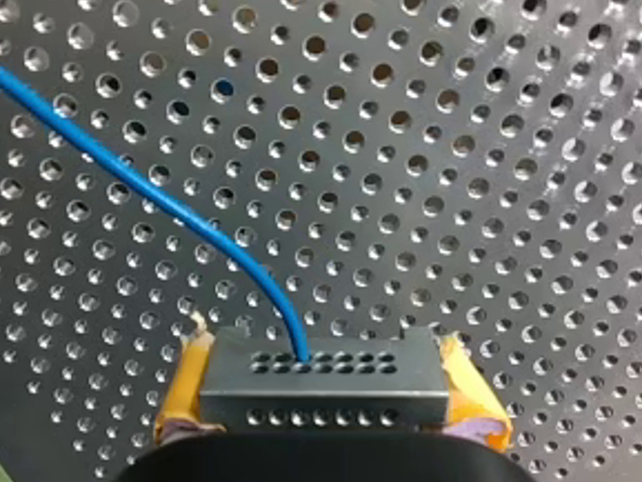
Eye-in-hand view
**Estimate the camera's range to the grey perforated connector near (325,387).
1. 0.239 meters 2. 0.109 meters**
2. 0.109 meters

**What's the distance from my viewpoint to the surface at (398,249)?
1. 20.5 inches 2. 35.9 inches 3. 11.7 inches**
3. 11.7 inches

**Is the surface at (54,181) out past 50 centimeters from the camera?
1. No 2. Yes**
1. No

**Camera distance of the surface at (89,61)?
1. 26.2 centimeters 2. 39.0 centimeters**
1. 26.2 centimeters

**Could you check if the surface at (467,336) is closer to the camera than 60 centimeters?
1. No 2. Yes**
2. Yes

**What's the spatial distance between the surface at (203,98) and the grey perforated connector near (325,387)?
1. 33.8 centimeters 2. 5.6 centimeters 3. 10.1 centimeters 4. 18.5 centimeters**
4. 18.5 centimeters

